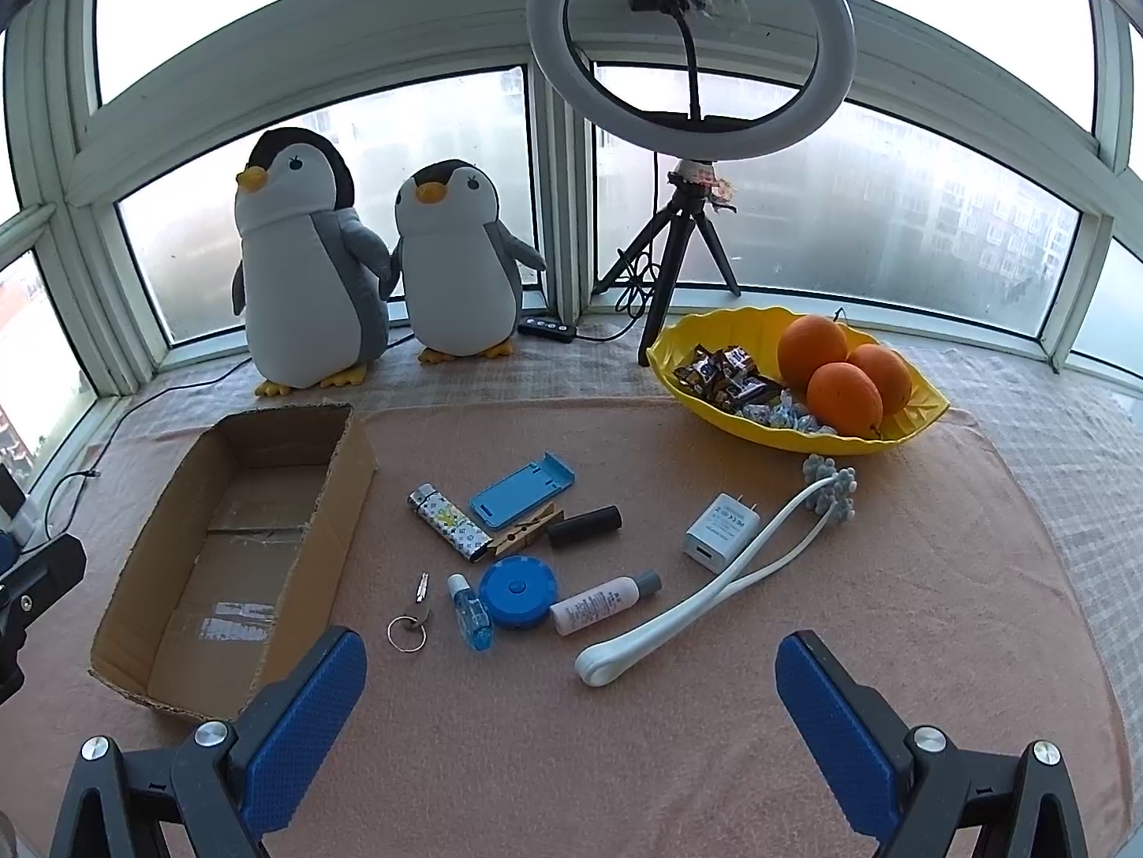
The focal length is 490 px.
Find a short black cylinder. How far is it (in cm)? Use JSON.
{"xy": [585, 526], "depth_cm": 33.4}
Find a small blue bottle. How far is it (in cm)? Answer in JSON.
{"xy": [469, 620], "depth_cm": 27.1}
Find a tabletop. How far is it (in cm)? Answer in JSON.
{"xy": [646, 796], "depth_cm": 22.2}
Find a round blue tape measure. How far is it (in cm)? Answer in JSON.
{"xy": [517, 591], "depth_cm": 29.9}
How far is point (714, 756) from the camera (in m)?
0.235
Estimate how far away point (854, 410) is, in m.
0.355
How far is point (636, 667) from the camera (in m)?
0.276
